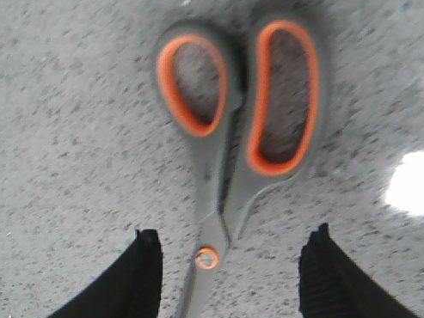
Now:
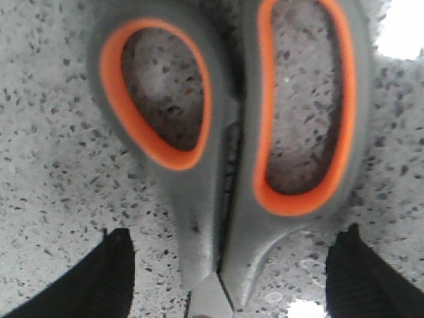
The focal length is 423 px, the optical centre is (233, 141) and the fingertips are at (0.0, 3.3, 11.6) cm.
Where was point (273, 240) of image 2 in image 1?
[259, 191]
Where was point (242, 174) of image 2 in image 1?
[241, 143]
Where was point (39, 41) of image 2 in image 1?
[122, 44]
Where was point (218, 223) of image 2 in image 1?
[224, 177]
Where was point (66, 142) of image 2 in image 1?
[130, 112]
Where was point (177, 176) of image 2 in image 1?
[198, 140]
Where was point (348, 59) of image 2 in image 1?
[314, 73]
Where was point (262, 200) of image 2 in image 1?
[252, 162]
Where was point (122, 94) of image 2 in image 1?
[171, 82]
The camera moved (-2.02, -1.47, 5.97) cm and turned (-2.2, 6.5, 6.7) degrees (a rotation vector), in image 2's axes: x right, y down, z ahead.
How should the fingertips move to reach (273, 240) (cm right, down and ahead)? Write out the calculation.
Match in image 1: (259, 191)
Lens distortion: small
Corrected for the turn = (259, 191) rotated by (2.2, -6.5, -6.7) degrees = (216, 174)
Shift in y = 174 − 240 = -66 px
Pixels from centre = 174 − 141 = 33 px
Depth = (focal length × move down − pixels from centre × move ahead) ÷ shift = (423 × (-1.47) − 33 × 5.97) ÷ (-66) = (-621.81 − 197.01) ÷ (-66) = -818.82 ÷ (-66) = 12.4 cm
Right of the camera = (x − centre x) × depth ÷ focal length = (273 − 233) × 12.4 ÷ 423 = 1.2 cm
Down from the camera = (y − centre y) × depth ÷ focal length = (240 − 141) × 12.4 ÷ 423 = 2.9 cm
Offset = (right, down, depth) − fingertips = (1.2, 2.9, 12.4) − (0.0, 3.3, 11.6) = (1.2, -0.4, 0.8) cm
If I closed now, would that point be between the fingertips? maybe
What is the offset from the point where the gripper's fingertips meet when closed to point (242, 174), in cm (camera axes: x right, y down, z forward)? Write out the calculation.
Match in image 1: (241, 143)
Lens distortion: small
Corrected for the turn = (241, 143) rotated by (2.2, -6.5, -6.7) degrees = (192, 129)
Shift in x = 192 − 242 = -50 px
Pixels from centre = 192 − 233 = -41 px
Depth = (focal length × move right − pixels from centre × move ahead) ÷ shift = (423 × (-2.02) − (-41) × 5.97) ÷ (-50) = (-854.46 − (-244.77)) ÷ (-50) = -609.69 ÷ (-50) = 12.2 cm
Right of the camera = (x − centre x) × depth ÷ focal length = (242 − 233) × 12.2 ÷ 423 = 0.3 cm
Down from the camera = (y − centre y) × depth ÷ focal length = (174 − 141) × 12.2 ÷ 423 = 1.0 cm
Offset = (right, down, depth) − fingertips = (0.3, 1.0, 12.2) − (0.0, 3.3, 11.6) = (0.3, -2.3, 0.6) cm
If I closed now, would that point be between the fingertips? no
